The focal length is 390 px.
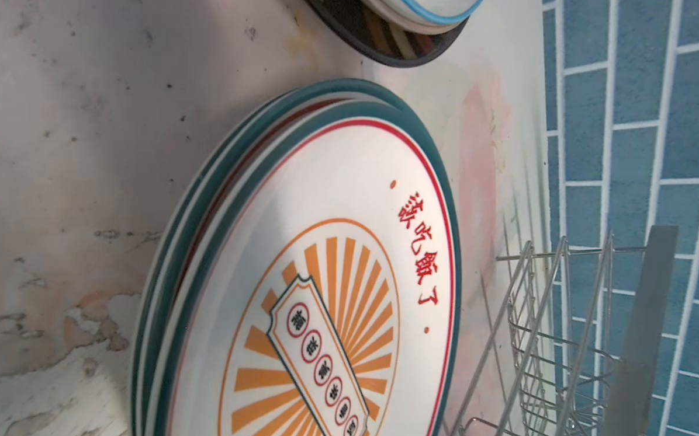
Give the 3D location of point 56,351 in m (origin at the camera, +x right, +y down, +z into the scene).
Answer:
(-0.083, 0.034, 0.093)

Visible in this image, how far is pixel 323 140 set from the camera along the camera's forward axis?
0.136 metres

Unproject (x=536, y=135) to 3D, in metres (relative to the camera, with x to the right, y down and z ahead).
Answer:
(0.183, -0.074, 0.469)

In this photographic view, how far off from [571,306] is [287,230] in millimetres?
620

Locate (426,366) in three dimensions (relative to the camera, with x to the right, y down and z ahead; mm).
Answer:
(41, 79, 225)

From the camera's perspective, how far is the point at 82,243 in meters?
0.100

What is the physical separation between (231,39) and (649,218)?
535mm

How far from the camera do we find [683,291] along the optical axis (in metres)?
0.552

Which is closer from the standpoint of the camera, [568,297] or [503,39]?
[503,39]

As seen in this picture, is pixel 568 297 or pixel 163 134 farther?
pixel 568 297

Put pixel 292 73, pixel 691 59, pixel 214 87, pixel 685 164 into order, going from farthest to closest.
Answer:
pixel 685 164 > pixel 691 59 > pixel 292 73 > pixel 214 87

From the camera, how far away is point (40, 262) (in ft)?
0.299

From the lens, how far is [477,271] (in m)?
0.362

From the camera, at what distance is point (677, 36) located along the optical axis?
0.437 meters

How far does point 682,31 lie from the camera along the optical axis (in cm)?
43.3

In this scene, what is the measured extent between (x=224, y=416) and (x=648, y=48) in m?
0.494

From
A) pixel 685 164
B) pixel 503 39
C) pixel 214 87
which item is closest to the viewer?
pixel 214 87

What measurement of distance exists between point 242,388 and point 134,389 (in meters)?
0.033

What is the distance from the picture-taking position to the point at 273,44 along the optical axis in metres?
0.163

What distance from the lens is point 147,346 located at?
0.084 meters

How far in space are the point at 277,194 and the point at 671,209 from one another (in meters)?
0.532

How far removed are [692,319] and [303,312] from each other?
1.992ft

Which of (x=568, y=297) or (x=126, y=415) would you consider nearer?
(x=126, y=415)
